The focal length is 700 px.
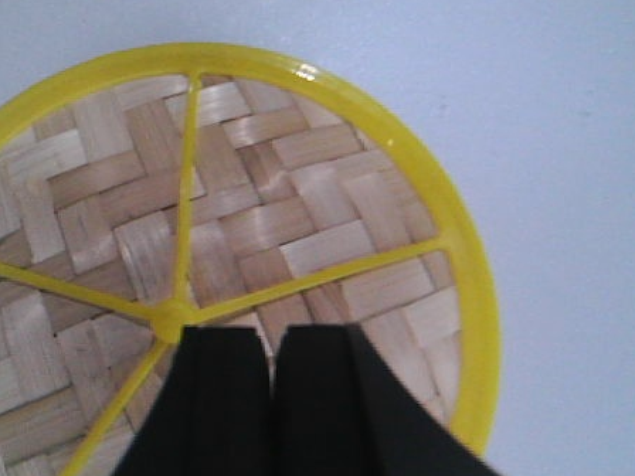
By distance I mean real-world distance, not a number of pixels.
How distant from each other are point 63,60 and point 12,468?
10.51 inches

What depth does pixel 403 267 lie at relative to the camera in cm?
24.1

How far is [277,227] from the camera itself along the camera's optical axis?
0.766 ft

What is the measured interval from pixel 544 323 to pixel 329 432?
33.0 centimetres

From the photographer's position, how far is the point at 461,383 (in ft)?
0.790

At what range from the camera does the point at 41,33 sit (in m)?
0.409

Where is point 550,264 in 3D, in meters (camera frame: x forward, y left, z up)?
(0.408, -0.131, -0.014)

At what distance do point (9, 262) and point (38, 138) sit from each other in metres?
0.046

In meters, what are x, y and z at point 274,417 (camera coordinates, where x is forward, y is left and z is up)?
(0.099, 0.006, -0.025)

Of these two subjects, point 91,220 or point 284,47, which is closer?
point 91,220

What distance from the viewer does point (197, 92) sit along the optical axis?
0.247 meters

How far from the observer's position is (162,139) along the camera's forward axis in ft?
0.785

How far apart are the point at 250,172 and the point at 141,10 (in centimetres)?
23.3

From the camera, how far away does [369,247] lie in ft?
0.783

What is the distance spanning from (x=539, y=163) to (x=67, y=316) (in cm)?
30.0

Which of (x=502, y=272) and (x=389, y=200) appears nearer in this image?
(x=389, y=200)

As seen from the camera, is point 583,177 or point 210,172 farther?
point 583,177

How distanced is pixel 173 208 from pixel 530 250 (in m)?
0.246

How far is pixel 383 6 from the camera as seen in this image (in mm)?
438

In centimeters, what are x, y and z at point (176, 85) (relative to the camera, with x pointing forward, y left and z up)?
(24.7, 5.1, 5.5)

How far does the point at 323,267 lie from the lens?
0.763ft

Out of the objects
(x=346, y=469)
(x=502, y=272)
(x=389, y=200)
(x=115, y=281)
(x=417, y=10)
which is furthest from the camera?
(x=417, y=10)

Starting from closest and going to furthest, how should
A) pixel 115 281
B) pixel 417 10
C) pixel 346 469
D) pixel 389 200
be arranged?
pixel 346 469, pixel 115 281, pixel 389 200, pixel 417 10
